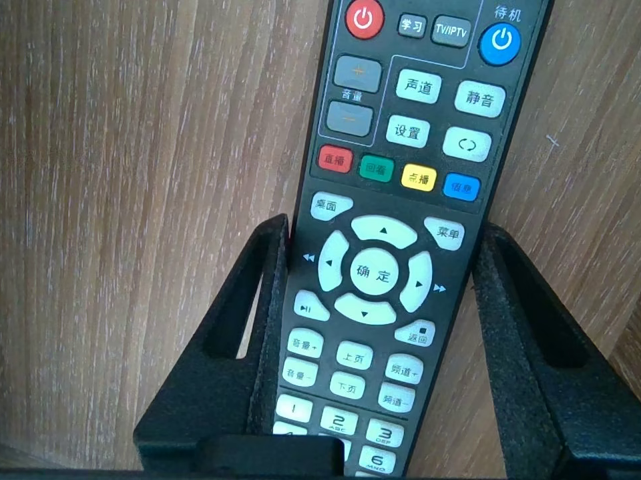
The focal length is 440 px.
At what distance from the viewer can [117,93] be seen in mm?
133

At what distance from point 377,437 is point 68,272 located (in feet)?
0.398

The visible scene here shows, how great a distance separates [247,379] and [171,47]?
0.097 metres

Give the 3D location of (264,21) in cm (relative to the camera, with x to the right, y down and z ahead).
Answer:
(-1.5, -5.8, 11.8)

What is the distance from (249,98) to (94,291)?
0.092 m

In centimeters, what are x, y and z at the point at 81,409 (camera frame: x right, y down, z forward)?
(-9.8, 7.0, 18.3)

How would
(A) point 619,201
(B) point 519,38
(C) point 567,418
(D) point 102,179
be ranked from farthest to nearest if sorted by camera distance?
(D) point 102,179
(A) point 619,201
(B) point 519,38
(C) point 567,418

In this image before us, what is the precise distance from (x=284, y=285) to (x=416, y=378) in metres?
0.045

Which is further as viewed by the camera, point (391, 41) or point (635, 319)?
point (635, 319)

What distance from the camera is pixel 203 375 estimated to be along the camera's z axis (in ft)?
0.248

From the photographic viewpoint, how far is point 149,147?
13.7 centimetres

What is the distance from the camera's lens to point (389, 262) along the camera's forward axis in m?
0.110

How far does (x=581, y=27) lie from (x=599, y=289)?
0.238 ft

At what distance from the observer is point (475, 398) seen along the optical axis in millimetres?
145

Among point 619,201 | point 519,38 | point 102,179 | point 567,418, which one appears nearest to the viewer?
point 567,418

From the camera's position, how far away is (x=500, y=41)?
9.0cm

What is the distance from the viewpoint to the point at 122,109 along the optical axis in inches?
5.30

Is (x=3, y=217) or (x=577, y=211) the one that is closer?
(x=577, y=211)

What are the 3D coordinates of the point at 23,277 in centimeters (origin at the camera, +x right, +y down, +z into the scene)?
(-10.9, 1.4, 16.5)

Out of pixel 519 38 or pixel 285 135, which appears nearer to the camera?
pixel 519 38

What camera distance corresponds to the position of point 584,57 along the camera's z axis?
105mm

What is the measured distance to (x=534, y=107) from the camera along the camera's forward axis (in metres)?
0.111

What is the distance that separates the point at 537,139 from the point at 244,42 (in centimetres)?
8.3
